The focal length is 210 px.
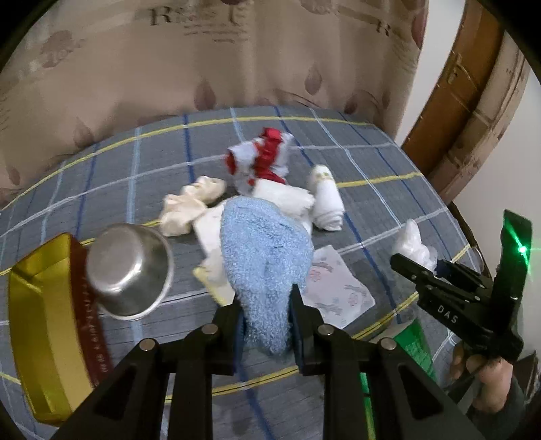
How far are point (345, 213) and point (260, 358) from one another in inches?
9.28

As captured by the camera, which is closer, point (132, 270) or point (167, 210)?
point (132, 270)

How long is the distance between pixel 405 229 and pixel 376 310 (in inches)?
4.26

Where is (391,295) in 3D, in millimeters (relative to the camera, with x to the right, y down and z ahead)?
(167, 85, 235)

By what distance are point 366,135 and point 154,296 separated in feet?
1.855

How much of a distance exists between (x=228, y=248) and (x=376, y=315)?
8.28 inches

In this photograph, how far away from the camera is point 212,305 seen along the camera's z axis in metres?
0.207

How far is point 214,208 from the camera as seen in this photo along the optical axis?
0.234 m

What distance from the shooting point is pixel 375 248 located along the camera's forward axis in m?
0.274

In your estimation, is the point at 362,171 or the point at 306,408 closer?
the point at 306,408

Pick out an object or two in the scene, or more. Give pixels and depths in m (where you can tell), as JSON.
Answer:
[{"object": "steel bowl", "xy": [128, 271], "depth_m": 0.175}, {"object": "gold box", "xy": [44, 332]}, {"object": "fluffy blue sock", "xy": [263, 257], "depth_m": 0.120}, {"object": "bed", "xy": [388, 162], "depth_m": 0.402}]

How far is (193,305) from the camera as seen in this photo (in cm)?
20.5

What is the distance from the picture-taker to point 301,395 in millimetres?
166

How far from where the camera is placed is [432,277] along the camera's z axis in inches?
5.51

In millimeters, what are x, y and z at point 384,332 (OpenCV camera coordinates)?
(142, 119, 201)

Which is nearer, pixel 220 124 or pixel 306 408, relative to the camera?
pixel 306 408

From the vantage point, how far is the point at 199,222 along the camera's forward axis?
0.221 metres

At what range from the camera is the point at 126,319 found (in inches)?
7.16
